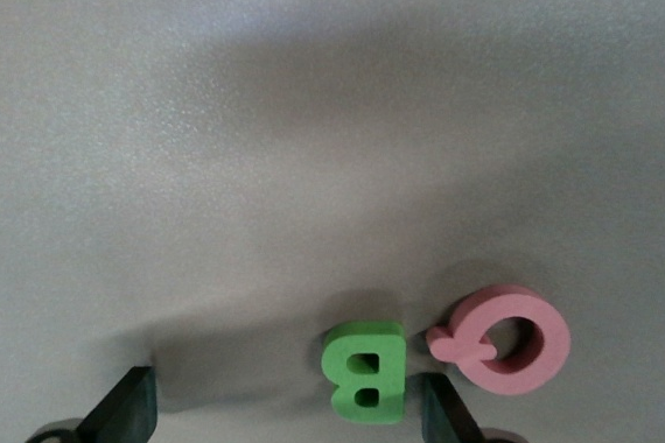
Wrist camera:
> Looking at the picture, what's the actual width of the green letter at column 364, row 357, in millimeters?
Close to 24 mm.
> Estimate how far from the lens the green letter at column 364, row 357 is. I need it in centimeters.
Close to 13.9 cm.
